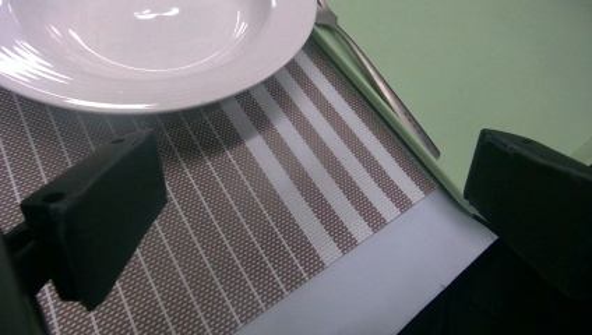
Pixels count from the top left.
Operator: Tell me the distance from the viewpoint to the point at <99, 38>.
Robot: 197 millimetres
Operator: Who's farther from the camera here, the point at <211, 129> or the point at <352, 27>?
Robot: the point at <352, 27>
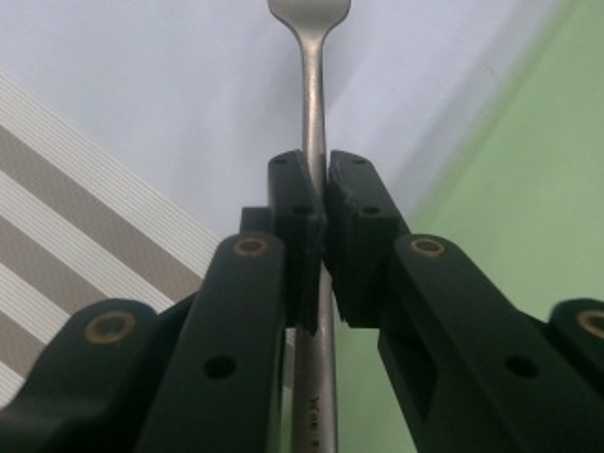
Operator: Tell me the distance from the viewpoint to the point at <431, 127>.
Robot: 156 millimetres
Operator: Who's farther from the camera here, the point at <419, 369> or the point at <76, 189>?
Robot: the point at <76, 189>
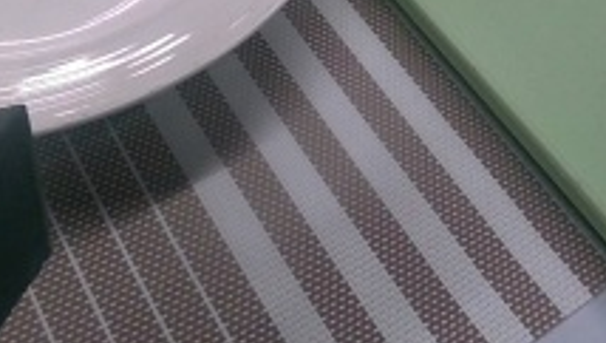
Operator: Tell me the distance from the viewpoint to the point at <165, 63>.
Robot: 158 millimetres
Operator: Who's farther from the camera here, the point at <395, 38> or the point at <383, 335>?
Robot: the point at <395, 38>
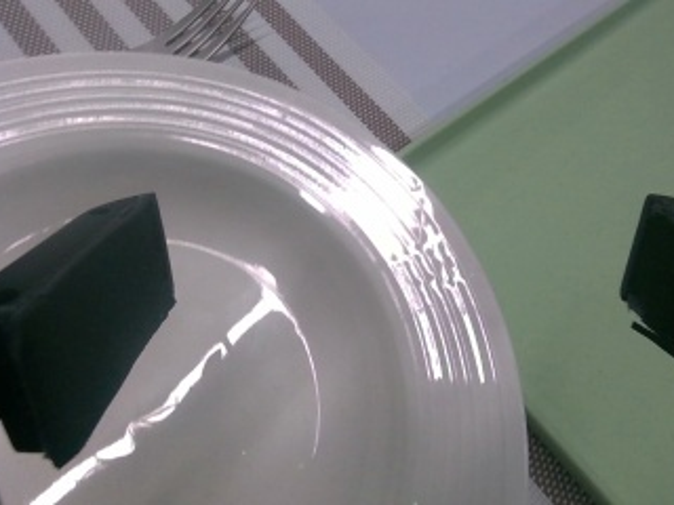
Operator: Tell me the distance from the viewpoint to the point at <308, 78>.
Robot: 197 millimetres
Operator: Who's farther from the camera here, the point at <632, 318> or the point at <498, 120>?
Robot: the point at <498, 120>
